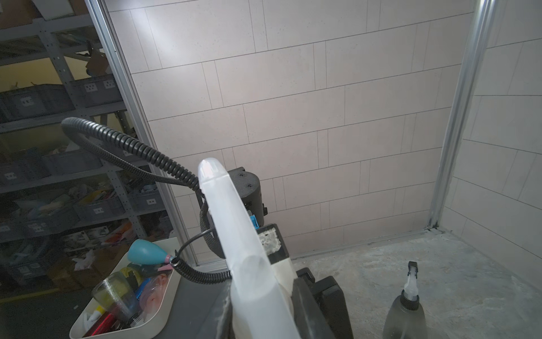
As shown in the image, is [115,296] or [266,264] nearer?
[266,264]

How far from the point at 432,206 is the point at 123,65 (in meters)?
1.179

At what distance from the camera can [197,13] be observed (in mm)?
506

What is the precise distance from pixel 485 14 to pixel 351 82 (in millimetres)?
373

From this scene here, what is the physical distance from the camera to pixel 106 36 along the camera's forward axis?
1.600 ft

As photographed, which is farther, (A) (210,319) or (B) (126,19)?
(B) (126,19)

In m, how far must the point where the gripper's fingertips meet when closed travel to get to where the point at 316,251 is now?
0.755

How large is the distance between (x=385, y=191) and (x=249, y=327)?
83.5 centimetres

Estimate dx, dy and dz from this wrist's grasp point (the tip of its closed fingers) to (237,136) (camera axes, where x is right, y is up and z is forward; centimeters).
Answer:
(-8.6, 18.5, 53.7)

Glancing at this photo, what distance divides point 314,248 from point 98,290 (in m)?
0.757

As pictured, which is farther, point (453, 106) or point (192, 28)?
point (453, 106)

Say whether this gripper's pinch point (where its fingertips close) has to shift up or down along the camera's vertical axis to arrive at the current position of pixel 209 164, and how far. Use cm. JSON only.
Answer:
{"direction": "up", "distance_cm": 6.0}

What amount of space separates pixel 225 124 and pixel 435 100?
0.704m

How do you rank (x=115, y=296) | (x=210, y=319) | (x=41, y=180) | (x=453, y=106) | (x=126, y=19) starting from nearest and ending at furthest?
1. (x=210, y=319)
2. (x=126, y=19)
3. (x=115, y=296)
4. (x=453, y=106)
5. (x=41, y=180)

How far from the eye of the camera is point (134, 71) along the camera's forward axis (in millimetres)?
542

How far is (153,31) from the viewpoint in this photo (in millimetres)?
512

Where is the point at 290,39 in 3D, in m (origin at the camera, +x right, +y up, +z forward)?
(0.080, 0.376, 0.544)

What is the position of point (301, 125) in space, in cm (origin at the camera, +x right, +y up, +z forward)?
(12.9, 17.0, 63.3)

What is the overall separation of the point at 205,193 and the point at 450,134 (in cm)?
90.0

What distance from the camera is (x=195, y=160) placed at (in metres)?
0.649

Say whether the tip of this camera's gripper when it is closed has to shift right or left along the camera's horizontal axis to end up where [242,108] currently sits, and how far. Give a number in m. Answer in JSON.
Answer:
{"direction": "left", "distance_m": 0.066}

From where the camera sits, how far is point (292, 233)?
787 millimetres

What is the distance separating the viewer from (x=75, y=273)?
1774 mm

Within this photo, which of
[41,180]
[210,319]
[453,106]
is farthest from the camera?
[41,180]

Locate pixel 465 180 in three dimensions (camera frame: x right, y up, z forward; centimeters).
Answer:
(71.1, 0.1, 66.5)

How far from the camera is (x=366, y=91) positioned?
609 mm

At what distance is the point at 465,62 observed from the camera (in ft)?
1.935
